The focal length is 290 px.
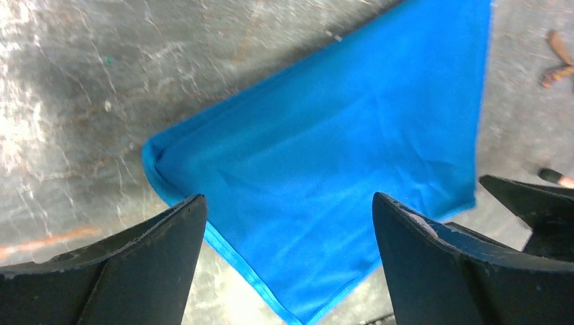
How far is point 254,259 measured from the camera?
206 millimetres

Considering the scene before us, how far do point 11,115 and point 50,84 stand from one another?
0.018 meters

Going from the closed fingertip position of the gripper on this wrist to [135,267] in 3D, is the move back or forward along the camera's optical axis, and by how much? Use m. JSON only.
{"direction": "back", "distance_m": 0.068}

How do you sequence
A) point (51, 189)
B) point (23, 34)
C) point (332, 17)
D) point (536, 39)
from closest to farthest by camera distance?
point (23, 34) → point (51, 189) → point (332, 17) → point (536, 39)

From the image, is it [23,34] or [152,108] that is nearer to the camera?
[23,34]

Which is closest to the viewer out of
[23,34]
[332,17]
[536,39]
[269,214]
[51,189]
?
[23,34]

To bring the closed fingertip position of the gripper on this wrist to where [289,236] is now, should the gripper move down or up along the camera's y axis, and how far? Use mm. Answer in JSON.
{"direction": "down", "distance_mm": 35}

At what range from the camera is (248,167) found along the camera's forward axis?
16.9 cm

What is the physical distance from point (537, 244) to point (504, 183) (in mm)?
66

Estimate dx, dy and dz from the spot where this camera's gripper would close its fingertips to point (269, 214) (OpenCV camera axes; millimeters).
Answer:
(-13, 16, 45)

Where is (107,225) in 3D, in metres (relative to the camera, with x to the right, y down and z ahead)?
(-0.092, 0.031, 0.145)

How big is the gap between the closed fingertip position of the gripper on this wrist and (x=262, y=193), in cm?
3.8

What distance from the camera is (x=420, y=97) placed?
0.218 m

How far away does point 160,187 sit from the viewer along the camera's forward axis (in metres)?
0.147

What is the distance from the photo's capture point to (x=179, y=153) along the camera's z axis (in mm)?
145

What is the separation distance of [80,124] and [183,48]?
54 mm

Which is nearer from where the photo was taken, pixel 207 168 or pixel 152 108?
pixel 152 108

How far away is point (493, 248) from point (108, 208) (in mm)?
158

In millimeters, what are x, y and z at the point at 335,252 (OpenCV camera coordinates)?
(38, 77, 252)

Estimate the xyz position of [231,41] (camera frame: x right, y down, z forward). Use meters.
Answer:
(-0.028, -0.057, 0.137)

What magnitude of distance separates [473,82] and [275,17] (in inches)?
7.30

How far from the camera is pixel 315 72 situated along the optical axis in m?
0.163

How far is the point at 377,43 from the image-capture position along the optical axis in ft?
0.573

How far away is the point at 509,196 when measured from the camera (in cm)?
31.4

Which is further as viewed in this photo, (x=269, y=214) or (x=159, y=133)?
(x=269, y=214)

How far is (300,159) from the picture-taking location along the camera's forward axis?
0.187 metres

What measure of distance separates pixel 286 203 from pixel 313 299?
124mm
